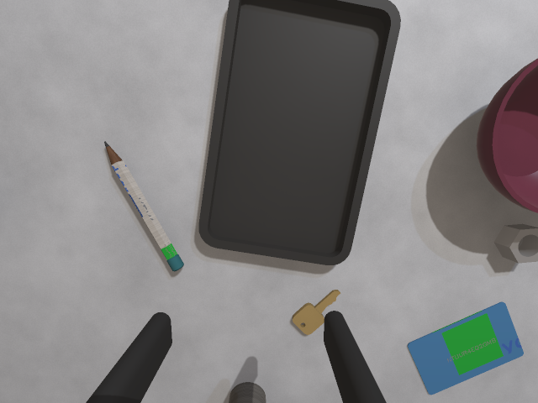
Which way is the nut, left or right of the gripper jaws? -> right
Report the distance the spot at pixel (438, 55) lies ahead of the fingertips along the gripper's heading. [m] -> approximately 0.083 metres
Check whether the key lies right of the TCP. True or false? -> true
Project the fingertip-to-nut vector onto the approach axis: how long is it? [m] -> approximately 0.073 metres
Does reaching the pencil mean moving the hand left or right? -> left
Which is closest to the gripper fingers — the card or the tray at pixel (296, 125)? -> the tray
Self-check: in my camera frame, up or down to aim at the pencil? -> up
